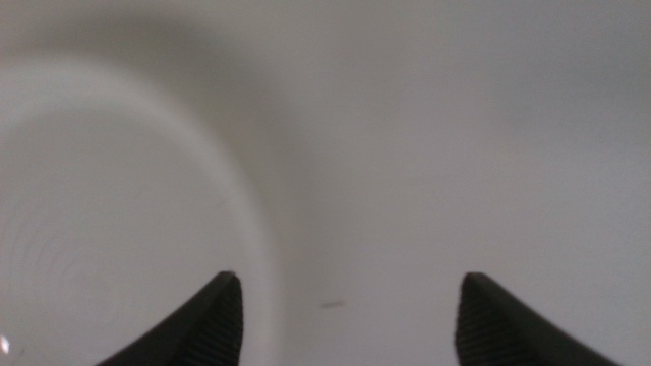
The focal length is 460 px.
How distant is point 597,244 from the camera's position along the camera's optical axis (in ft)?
0.58

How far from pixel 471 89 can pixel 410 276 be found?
0.08 meters

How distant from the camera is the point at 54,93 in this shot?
0.656 feet

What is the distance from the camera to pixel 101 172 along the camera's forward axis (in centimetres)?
20.1

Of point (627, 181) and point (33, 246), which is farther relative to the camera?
point (33, 246)

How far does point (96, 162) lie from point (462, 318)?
6.49 inches

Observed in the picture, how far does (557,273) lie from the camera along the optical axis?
0.598 ft

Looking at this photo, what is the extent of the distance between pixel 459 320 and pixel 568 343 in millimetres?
35

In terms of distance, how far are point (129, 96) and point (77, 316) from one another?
0.342 ft

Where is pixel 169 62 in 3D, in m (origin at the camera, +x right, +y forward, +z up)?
(-0.067, 0.199, 0.052)

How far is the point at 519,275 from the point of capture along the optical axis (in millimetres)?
185

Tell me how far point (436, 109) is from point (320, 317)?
0.10m

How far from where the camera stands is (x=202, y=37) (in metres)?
0.20

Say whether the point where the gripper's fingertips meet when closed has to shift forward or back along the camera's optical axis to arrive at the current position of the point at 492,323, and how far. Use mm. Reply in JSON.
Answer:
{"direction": "back", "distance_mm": 23}

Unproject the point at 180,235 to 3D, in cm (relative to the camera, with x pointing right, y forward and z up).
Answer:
(-6.3, 19.9, -2.3)

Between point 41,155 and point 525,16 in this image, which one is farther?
point 41,155

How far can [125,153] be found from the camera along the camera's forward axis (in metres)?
0.20

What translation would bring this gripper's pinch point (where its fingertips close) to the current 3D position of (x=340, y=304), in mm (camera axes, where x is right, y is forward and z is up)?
(0, 80, -21)

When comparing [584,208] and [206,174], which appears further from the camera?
[206,174]

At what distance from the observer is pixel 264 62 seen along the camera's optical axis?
0.629 ft

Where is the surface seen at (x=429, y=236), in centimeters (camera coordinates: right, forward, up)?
(4.3, 18.9, -2.2)

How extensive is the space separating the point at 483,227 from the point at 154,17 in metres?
0.16

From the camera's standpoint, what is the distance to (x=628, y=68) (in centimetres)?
16.9

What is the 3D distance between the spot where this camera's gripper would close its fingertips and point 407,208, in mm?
79

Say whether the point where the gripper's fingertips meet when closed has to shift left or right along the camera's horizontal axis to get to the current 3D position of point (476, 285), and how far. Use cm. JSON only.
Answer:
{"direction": "right", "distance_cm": 2.8}
